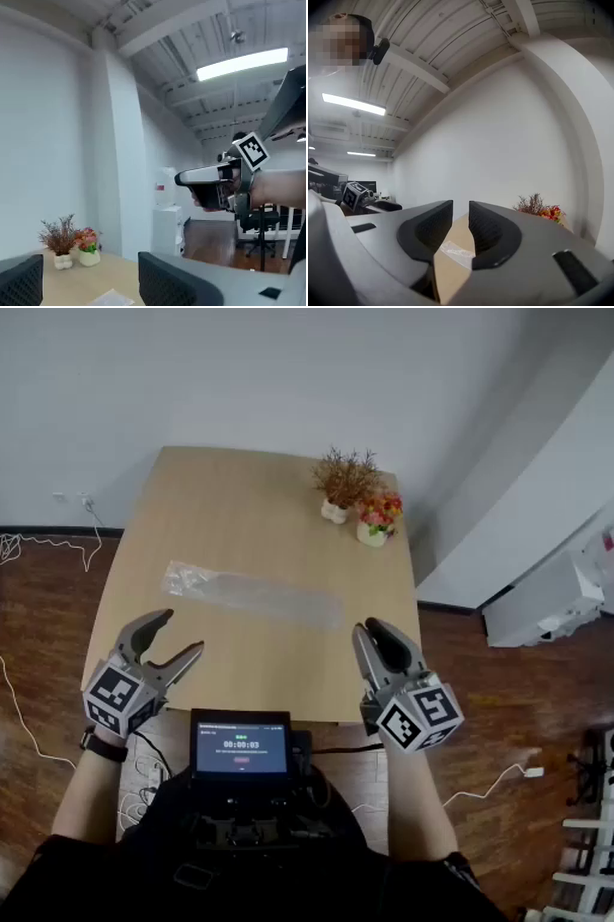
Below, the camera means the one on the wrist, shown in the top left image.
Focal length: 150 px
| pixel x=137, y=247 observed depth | 4.4 feet. |
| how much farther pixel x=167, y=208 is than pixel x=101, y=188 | 1.6 feet. |
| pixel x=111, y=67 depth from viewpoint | 4.7 feet. |
